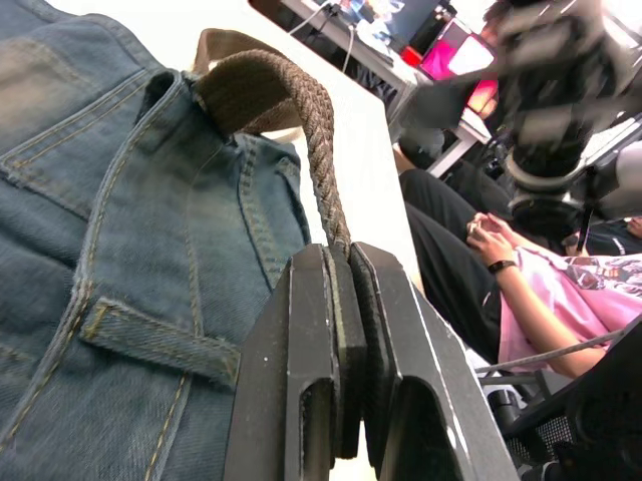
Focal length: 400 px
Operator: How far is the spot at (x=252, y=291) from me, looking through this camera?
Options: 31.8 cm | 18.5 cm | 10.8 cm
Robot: 18.5 cm
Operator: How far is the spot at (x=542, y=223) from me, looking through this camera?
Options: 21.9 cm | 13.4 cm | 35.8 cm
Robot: 35.8 cm
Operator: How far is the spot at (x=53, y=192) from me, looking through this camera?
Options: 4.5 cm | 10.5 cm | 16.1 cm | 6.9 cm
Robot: 16.1 cm
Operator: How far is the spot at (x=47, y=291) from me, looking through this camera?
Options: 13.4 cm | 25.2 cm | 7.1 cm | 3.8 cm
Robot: 13.4 cm
